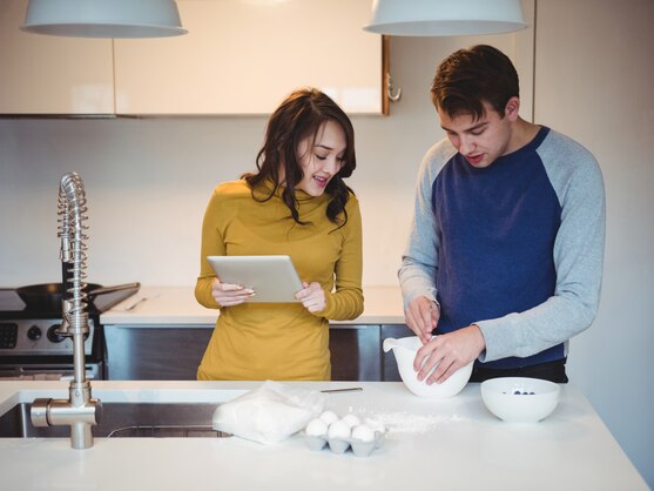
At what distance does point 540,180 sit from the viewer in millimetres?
2023

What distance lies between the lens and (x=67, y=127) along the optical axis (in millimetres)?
3670

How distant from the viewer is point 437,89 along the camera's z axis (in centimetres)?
204

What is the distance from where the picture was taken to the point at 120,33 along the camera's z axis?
6.25 feet

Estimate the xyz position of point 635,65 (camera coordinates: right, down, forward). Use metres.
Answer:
(1.11, -0.65, 3.16)

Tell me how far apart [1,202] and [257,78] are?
1317 millimetres

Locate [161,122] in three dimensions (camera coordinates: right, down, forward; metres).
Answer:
(-0.68, -0.51, 3.65)

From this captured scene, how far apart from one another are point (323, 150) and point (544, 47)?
1296mm

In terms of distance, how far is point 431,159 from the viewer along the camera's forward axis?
2.27 m

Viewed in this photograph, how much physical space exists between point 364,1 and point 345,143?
98 centimetres

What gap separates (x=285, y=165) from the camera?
2293 millimetres

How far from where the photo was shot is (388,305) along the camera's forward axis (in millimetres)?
3212

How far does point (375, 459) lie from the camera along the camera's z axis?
1.62 m

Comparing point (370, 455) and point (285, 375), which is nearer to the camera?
point (370, 455)

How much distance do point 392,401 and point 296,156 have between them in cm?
70

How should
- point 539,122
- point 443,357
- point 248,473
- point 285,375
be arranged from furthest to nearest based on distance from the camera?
1. point 539,122
2. point 285,375
3. point 443,357
4. point 248,473

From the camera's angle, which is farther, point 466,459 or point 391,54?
point 391,54

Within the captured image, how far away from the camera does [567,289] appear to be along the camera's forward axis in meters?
1.95

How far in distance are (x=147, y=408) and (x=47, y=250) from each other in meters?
1.88

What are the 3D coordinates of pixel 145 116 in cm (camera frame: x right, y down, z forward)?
(-71, -50, 346)

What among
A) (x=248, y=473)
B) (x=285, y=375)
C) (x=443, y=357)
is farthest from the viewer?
(x=285, y=375)

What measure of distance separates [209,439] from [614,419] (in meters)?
2.03

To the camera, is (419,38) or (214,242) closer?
(214,242)
